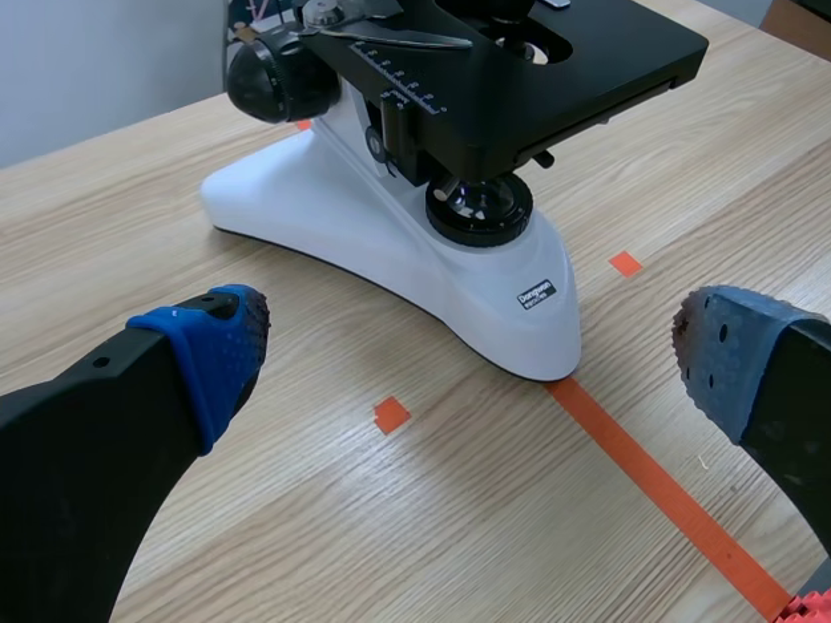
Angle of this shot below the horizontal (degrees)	54
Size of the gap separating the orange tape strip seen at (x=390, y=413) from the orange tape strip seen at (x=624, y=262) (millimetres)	197
